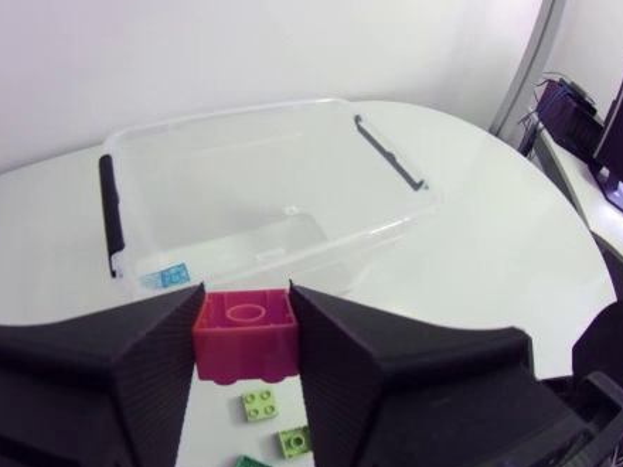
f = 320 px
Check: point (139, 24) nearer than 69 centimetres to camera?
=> Yes
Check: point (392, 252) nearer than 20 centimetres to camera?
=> No
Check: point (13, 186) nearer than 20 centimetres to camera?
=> No
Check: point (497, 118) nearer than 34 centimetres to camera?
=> No
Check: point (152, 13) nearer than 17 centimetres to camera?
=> No
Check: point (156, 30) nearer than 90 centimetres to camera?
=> Yes
